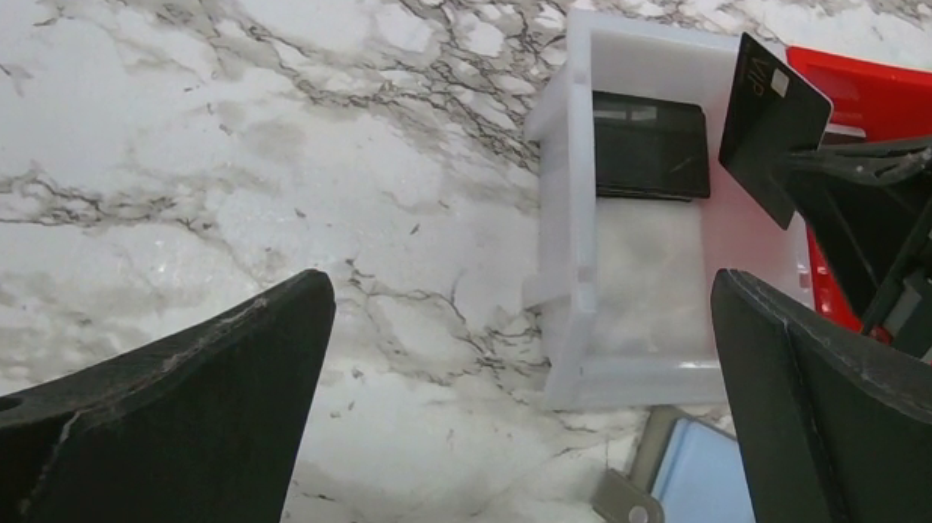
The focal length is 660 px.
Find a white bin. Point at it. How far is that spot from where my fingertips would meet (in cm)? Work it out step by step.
Where the fingertips would meet: pixel (524, 285), depth ≈ 14.9 cm
White bin: pixel (632, 255), depth ≈ 36.6 cm
Ahead = object depth - fingertip depth = 36.6 - 14.9 = 21.7 cm
Right of the fingertips ≈ 5.0 cm
Down from the fingertips ≈ 1.1 cm
Distance = sqrt(ahead^2 + right^2 + down^2) = sqrt(21.7^2 + 5.0^2 + 1.1^2) = 22.3 cm
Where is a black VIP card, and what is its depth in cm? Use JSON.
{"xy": [778, 107], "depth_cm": 27.4}
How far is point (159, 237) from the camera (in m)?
0.293
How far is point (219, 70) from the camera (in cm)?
31.9
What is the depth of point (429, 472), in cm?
30.7
